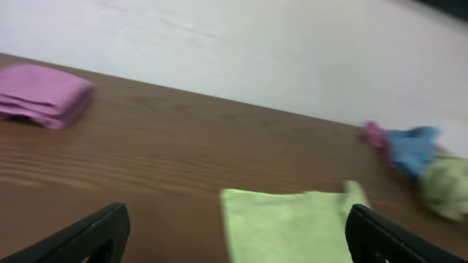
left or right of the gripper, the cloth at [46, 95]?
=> left
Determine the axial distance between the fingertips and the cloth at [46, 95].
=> 0.252 m
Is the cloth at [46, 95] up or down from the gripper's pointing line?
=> down
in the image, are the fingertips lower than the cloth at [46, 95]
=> yes
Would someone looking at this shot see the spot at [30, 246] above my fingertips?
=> no
